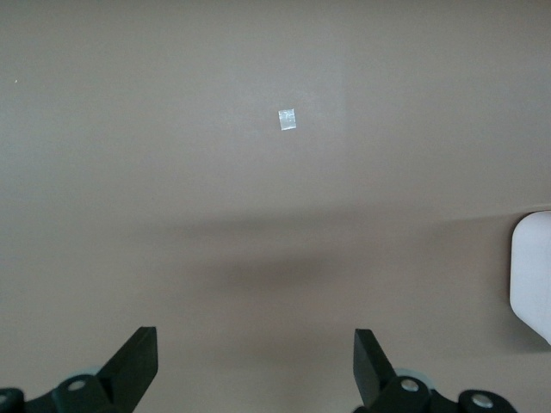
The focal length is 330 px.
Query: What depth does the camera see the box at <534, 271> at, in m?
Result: About 0.497 m from the camera.
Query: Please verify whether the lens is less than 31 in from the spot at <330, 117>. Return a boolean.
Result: True
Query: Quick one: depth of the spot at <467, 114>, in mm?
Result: It's roughly 517 mm from the lens.
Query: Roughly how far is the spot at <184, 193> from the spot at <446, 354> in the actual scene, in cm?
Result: It's about 54.0 cm.
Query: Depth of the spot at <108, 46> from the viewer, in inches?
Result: It's about 19.5 in away.
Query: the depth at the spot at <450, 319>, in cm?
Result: It's roughly 58.2 cm from the lens.
